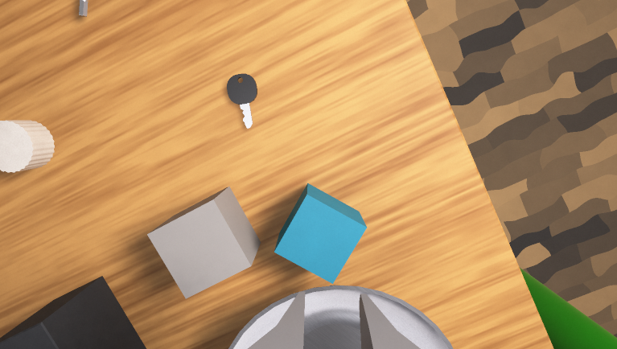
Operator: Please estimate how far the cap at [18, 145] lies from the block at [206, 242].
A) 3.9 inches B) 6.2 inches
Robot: B)
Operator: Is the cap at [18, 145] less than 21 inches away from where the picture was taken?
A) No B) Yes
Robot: B)
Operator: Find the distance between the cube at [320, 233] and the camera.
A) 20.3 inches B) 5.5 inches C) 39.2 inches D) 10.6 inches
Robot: D)
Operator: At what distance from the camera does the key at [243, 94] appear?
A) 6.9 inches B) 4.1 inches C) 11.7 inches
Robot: C)
